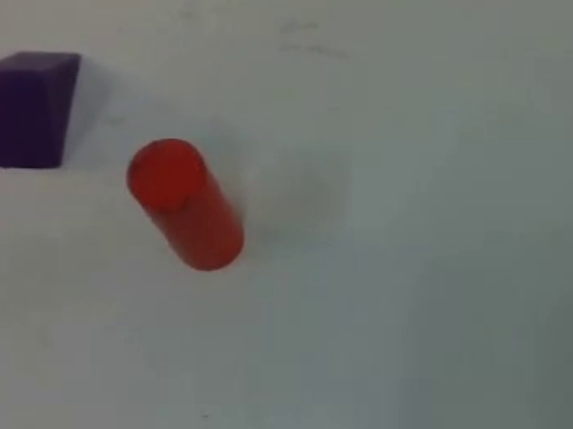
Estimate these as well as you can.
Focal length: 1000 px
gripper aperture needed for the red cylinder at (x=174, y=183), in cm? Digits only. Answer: 2.8
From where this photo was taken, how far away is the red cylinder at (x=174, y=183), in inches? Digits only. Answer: 14.4
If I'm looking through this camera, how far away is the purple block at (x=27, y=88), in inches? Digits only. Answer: 16.6
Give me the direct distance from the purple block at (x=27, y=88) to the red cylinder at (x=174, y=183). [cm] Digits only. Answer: 10.5
